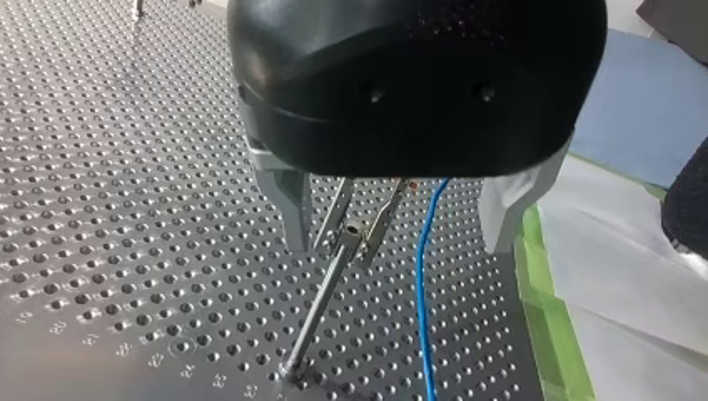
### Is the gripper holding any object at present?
No, the gripper's fingers are open and do not appear to be holding anything.

### Checking: how far is the post seen at (323, 304) from the spot at (546, 204)? Round it.
0.48 meters

### depth of the spot at (680, 45)
Round it.
1.19 meters

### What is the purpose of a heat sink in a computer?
A heat sink draws heat away from components such as the processor so that they do not overheat.

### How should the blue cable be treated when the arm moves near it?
The cable should be kept clear of the gripper's fingers and should not be pulled, pinched or sharply bent.

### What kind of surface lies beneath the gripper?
The surface is a metallic plate covered with a regular grid of small holes.

### If I'm looking through this camera, how far away is the post seen at (323, 304)? Round it.
0.30 meters

### What's the depth of the spot at (119, 107) in this frame? Round it.
0.51 meters

